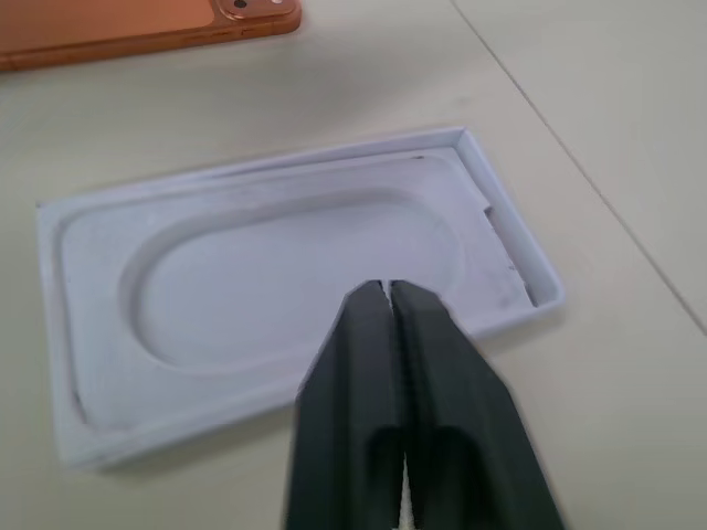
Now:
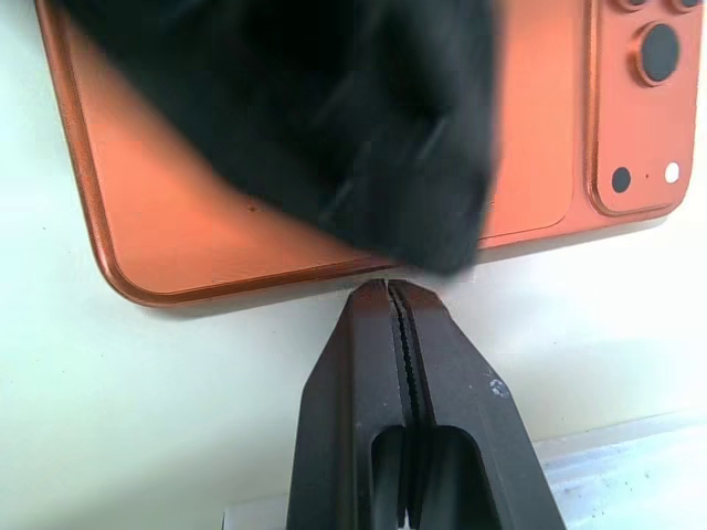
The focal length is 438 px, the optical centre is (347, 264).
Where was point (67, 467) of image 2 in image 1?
out of view
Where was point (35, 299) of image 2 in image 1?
out of view
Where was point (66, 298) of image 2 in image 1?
out of view
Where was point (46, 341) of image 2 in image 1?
out of view
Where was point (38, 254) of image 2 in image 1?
out of view
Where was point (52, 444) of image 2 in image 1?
out of view
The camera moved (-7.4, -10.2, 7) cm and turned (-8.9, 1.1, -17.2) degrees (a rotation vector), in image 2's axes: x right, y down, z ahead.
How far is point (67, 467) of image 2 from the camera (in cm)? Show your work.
Same point in image 1: out of view, so can't triangulate
Estimated depth ≈ 9.2 cm
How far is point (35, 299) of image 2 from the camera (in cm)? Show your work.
Same point in image 1: out of view, so can't triangulate
Estimated depth ≈ 9.1 cm
